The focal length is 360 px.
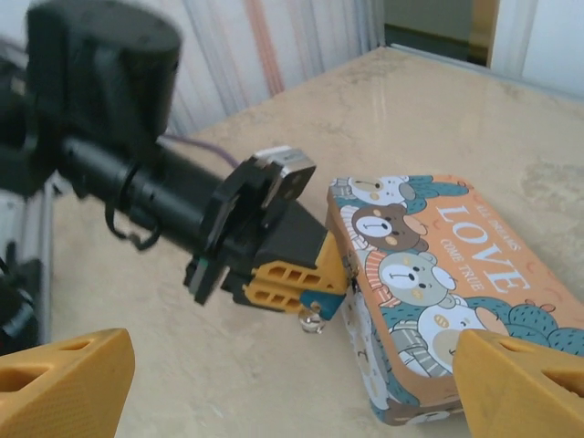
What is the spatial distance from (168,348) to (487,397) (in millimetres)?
327

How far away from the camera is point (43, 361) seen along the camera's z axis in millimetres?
73

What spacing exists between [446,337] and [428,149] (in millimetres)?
335

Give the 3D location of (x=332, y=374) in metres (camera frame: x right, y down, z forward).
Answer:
(0.035, 0.129, 0.294)

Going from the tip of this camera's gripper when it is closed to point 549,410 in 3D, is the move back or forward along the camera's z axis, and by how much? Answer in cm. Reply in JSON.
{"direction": "back", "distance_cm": 3.3}

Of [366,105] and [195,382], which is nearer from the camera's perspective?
[195,382]

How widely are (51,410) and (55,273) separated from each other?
490mm

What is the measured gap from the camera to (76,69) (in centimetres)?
18.2

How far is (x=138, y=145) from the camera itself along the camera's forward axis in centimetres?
20.5

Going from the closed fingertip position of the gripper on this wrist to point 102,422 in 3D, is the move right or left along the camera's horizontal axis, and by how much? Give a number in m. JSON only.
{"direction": "left", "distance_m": 0.044}

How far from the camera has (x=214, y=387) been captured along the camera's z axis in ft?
1.02

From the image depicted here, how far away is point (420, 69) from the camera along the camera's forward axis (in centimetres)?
64.3

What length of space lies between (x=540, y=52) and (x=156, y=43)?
64.5 cm

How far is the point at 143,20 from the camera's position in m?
0.19

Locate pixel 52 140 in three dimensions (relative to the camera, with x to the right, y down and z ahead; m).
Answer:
(-0.145, -0.047, 0.217)

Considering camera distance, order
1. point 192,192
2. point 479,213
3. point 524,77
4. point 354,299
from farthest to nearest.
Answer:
point 524,77 → point 479,213 → point 354,299 → point 192,192

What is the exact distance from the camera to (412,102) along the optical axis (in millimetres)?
569

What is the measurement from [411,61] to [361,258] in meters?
0.57

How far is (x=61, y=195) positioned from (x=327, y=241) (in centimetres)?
59.0

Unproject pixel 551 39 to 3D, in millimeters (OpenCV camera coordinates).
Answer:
(408, -276, 556)

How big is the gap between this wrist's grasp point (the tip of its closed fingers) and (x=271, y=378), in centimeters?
23.4

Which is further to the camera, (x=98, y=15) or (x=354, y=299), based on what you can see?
(x=354, y=299)

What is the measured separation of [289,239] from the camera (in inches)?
8.81

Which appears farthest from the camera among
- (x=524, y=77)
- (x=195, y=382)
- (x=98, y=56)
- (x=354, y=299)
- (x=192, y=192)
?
(x=524, y=77)

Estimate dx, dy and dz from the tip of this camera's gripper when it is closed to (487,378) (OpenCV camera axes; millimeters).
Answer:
(43, 2, -14)

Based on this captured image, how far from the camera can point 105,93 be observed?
0.18 m

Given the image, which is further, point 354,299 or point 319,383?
point 319,383
